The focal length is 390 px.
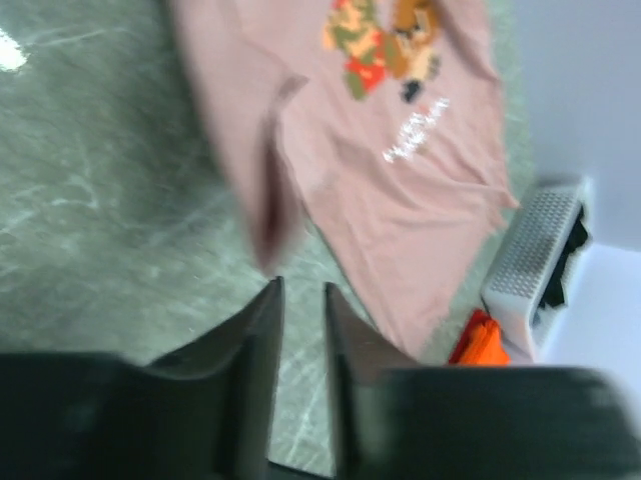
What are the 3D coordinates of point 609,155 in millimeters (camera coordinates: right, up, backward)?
(542, 163, -722)

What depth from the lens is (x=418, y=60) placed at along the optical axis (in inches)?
17.60

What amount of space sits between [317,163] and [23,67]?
0.230 m

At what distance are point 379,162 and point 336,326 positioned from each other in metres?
0.364

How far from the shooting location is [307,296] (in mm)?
409

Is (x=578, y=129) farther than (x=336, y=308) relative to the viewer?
Yes

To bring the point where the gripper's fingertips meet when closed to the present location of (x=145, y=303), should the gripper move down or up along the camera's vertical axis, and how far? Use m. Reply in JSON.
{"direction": "down", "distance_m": 0.027}

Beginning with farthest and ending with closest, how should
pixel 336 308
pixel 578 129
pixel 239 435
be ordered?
pixel 578 129 → pixel 336 308 → pixel 239 435

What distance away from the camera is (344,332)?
0.094 m

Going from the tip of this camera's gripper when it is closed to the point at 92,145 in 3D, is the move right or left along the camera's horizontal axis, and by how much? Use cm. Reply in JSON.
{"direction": "left", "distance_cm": 13.2}

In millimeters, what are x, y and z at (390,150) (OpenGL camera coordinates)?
(81, 106, -449)

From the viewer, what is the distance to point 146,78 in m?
0.249

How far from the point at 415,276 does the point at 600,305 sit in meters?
0.581

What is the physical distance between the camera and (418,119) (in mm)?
475

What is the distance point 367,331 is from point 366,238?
0.364 meters

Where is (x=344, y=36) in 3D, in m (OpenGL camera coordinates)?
(0.023, 0.190, -0.358)

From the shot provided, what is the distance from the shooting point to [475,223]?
0.671 m

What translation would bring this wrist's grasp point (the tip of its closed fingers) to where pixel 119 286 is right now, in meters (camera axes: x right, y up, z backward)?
(-0.131, -0.013, -0.119)

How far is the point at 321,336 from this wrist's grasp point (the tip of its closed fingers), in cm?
30.4

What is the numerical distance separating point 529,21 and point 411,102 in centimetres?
30.8

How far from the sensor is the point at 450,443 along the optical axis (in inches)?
1.17

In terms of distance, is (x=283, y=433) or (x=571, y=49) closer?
(x=283, y=433)

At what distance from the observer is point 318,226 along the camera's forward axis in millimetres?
397

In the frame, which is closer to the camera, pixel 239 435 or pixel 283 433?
pixel 239 435

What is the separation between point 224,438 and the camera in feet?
0.198

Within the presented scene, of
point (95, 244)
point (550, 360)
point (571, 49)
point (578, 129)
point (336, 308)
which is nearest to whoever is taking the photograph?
point (336, 308)

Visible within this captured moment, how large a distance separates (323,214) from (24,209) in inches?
9.67
